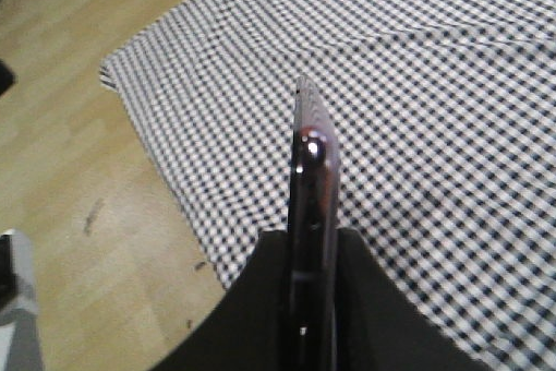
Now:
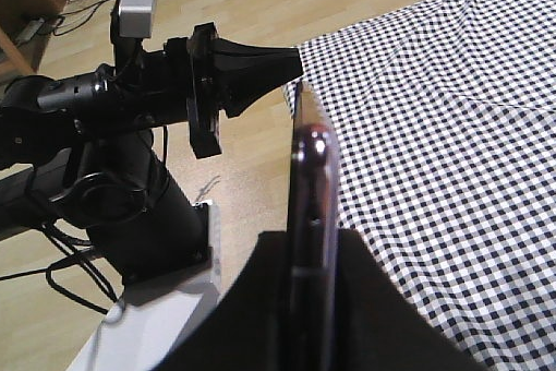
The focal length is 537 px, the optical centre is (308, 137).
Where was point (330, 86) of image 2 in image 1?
[158, 77]
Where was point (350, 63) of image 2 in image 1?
[172, 49]
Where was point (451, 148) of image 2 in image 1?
[275, 103]
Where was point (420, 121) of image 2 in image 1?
[243, 86]
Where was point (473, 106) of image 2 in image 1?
[286, 57]
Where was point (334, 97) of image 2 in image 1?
[163, 87]
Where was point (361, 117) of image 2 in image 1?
[191, 99]
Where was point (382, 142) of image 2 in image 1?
[214, 117]
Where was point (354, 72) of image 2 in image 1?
[178, 57]
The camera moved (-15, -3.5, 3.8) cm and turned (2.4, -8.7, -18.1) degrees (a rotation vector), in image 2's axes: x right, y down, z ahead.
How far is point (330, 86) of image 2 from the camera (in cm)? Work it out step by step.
In image 1: (158, 77)
Lens distortion: small
Corrected for the turn = (158, 77) rotated by (-2.4, 8.7, 18.1) degrees = (264, 71)
Shift in x = 264 − 330 = -66 px
Pixels from centre = 264 − 308 = -44 px
Depth = (focal length × move right − pixels from centre × move ahead) ÷ shift = (537 × (-15) − (-44) × 3.8) ÷ (-66) = (-8055 − (-167.2)) ÷ (-66) = -7887.8 ÷ (-66) = 119.5 cm
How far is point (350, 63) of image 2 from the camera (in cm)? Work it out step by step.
In image 1: (172, 49)
Lens distortion: small
Corrected for the turn = (172, 49) rotated by (-2.4, 8.7, 18.1) degrees = (285, 49)
Shift in x = 285 − 350 = -65 px
Pixels from centre = 285 − 308 = -23 px
Depth = (focal length × move right − pixels from centre × move ahead) ÷ shift = (537 × (-15) − (-23) × 3.8) ÷ (-65) = (-8055 − (-87.4)) ÷ (-65) = -7967.6 ÷ (-65) = 122.6 cm
